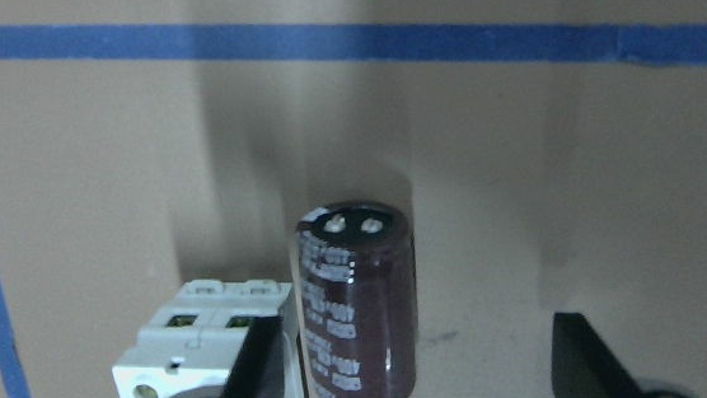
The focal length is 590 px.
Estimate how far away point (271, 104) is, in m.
0.169
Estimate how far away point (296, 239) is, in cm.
16.9
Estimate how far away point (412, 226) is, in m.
0.179
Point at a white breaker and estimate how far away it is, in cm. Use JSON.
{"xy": [199, 357], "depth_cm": 15.9}
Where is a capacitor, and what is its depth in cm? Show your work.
Pixel: (354, 312)
Opposite edges: (298, 312), (416, 305)
Size in the image = sqrt((416 - 298)^2 + (312 - 305)^2) = 118 px
True size ≈ 3.5 cm
Depth = focal length * true size / size in the image = 590 * 3.5 / 118 = 17.5 cm
